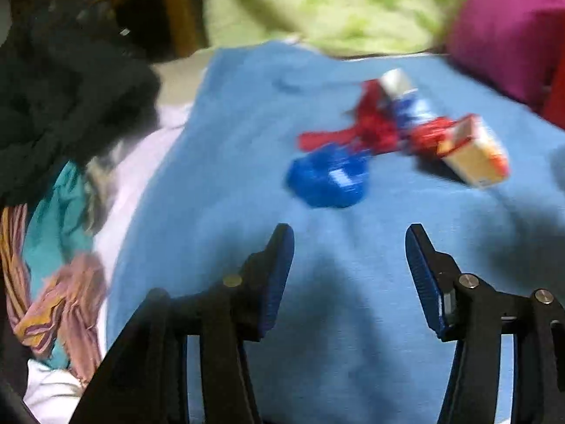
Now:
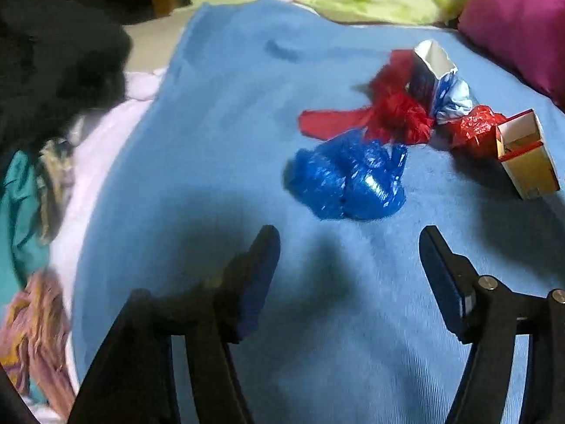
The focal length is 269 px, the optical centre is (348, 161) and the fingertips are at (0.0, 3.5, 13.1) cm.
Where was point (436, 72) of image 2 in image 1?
[400, 93]
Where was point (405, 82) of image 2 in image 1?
[376, 104]
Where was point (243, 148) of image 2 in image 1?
[255, 164]
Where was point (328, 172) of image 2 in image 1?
[312, 172]
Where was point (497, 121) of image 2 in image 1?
[448, 127]
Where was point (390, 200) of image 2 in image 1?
[356, 189]
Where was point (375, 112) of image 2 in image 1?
[356, 130]
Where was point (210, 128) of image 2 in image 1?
[229, 150]
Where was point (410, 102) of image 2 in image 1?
[381, 119]
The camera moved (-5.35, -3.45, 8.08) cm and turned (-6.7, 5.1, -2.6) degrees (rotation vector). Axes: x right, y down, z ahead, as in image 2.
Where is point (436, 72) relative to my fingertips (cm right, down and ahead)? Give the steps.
Match in image 1: (400, 93)
Lens distortion: too large to triangulate
Depth ≈ 26.0 cm
Right of the camera ≈ 9.3 cm
Down from the camera ≈ -9.4 cm
From the fingertips = (right, down, depth) - fingertips = (9.3, -9.4, 26.0) - (0.0, 3.5, 13.1) = (9.3, -12.9, 12.9) cm
Between the fingers? no
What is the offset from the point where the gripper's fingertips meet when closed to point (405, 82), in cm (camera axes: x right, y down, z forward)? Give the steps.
Match in image 1: (376, 104)
Lens distortion: small
Corrected for the turn = (376, 104) rotated by (6.7, -5.1, 2.6) degrees = (356, 71)
Parallax in x = 356 - 405 = -49 px
Pixels from centre = 356 - 348 = 8 px
Depth = (focal length · move right - pixels from centre · move ahead) / parallax = (269 · (-5.35) - 8 · 8.08) / (-49) = (-1439.15 - 64.64) / (-49) = -1503.79 / (-49) = 30.7 cm
Right of the camera ≈ 6.9 cm
Down from the camera ≈ -9.5 cm
From the fingertips = (right, down, depth) - fingertips = (6.9, -9.5, 30.7) - (0.0, 3.5, 13.1) = (6.9, -13.0, 17.6) cm
Between the fingers? no
